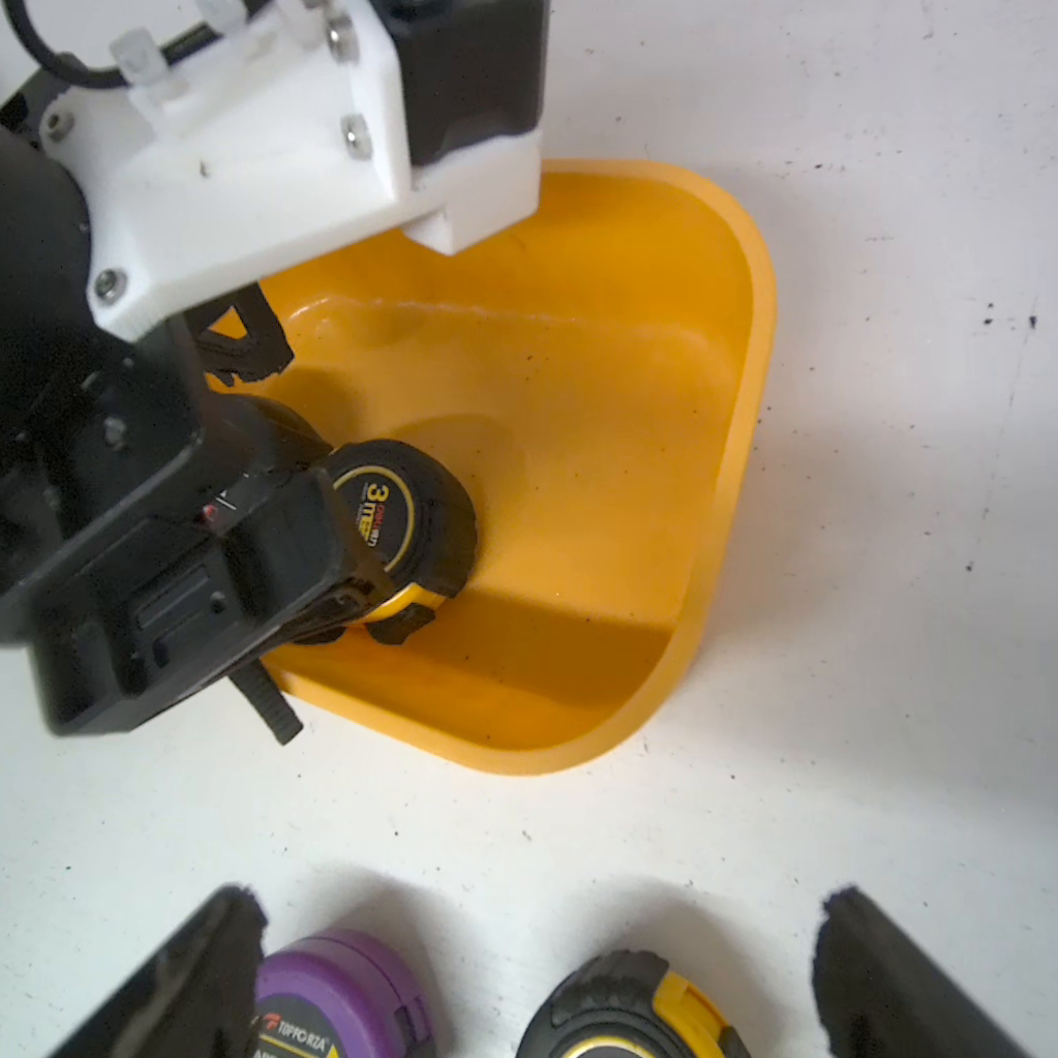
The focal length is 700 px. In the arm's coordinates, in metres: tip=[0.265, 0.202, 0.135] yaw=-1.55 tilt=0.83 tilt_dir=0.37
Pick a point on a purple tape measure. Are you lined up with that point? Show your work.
Purple tape measure: pixel (328, 1044)
Spot straight below the gripper: (679, 841)
Gap right in the image: about -0.097 m
Gap up in the image: about -0.052 m
Image right, in the arm's axes = (cos(yaw), sin(yaw)) = (cos(-1.55), sin(-1.55)) = (0.021, -1.000)
Image up, in the arm's axes = (-sin(yaw), cos(yaw)) = (1.000, 0.021)
Move = gap right * image right + gap up * image up = -0.097 * (0.021, -1.000) + (-0.052) * (1.000, 0.021) = (-0.054, 0.096) m
Goal = tip + move = (0.265, 0.202) + (-0.054, 0.096) = (0.211, 0.298) m
Length of the move = sqrt((-0.054)^2 + 0.096^2) = 0.110 m
Lined up (within 0.02 m)? 0.110 >= 0.02, so no
